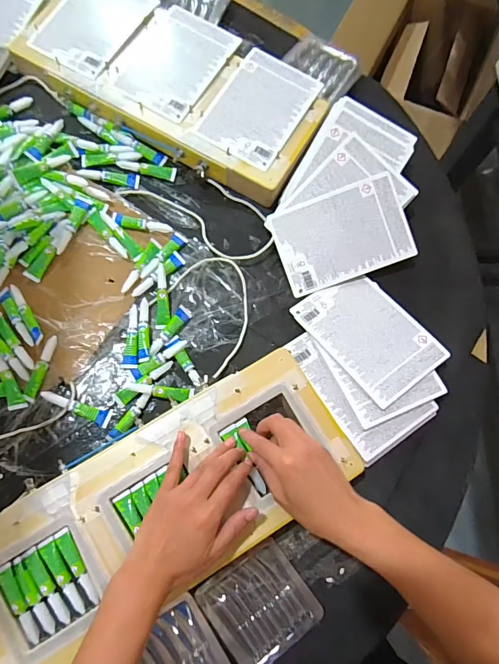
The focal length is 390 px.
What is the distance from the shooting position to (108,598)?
1.016ft

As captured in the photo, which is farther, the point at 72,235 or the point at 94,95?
the point at 94,95

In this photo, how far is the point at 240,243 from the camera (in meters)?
0.55

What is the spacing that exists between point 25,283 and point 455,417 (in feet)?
1.83

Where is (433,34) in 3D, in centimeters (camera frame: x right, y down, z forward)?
(55.6, -89.1, 134.5)

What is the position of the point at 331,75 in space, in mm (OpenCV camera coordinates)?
(120, -375, 642)

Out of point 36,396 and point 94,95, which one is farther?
point 94,95

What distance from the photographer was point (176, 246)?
1.740ft

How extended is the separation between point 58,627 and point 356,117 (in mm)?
702

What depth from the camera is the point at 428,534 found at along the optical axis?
43.7cm

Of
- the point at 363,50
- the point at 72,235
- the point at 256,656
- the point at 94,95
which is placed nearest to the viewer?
the point at 256,656

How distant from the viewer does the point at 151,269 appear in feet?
1.66

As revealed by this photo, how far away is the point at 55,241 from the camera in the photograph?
1.651 feet

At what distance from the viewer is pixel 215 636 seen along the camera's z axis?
0.37m

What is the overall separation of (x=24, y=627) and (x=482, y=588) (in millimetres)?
425

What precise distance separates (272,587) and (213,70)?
0.67 m

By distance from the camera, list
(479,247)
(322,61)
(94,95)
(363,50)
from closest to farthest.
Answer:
(94,95) < (322,61) < (479,247) < (363,50)

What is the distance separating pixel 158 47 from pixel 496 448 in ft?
4.62

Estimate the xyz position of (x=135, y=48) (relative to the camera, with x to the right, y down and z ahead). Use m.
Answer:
(-0.161, -0.386, 0.587)

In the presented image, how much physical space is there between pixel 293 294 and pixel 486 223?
0.52 m

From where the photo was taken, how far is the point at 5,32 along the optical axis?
608 mm

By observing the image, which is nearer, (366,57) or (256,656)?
(256,656)

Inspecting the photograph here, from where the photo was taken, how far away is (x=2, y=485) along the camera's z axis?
0.41m
